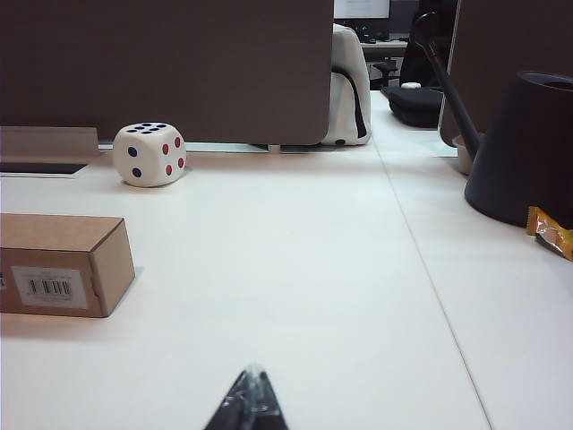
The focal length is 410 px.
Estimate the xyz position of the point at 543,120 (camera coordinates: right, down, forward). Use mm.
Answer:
(293, -109, 477)

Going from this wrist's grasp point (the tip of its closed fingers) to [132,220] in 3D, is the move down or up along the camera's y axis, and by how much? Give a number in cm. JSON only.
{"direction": "up", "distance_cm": 2.8}

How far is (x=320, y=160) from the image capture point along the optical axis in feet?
2.45

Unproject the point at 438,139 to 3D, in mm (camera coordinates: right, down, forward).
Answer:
(314, -159, 874)

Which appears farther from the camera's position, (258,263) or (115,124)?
(115,124)

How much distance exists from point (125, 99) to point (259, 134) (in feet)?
0.80

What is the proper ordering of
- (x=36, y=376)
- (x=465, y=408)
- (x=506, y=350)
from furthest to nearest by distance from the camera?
(x=506, y=350)
(x=36, y=376)
(x=465, y=408)

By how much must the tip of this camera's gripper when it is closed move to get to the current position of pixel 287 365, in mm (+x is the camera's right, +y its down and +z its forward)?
(6, 78, 216)

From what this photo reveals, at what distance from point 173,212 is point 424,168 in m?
0.43

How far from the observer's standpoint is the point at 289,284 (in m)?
0.40

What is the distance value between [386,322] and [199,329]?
0.528 ft

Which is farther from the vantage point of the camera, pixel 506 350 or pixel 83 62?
pixel 83 62

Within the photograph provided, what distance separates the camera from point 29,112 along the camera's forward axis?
0.75 metres

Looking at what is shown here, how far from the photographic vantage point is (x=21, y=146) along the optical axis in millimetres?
746

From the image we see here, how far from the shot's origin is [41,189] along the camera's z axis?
617 mm

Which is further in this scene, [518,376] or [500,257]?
[500,257]

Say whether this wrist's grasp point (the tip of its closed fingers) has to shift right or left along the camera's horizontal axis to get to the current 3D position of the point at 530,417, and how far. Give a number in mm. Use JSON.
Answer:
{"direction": "right", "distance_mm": 168}

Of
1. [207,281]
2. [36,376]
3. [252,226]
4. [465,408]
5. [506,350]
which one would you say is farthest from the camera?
[252,226]

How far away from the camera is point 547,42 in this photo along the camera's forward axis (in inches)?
25.97

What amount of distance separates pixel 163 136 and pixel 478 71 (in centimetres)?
52.4

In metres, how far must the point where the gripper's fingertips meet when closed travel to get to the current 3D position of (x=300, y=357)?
0.23

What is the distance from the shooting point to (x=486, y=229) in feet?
1.67

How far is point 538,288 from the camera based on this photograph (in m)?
0.40

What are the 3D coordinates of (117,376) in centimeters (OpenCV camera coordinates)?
(-12.8, 12.0, 30.1)

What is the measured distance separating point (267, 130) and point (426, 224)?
0.36 metres

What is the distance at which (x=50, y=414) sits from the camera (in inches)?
10.70

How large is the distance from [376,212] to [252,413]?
34.0cm
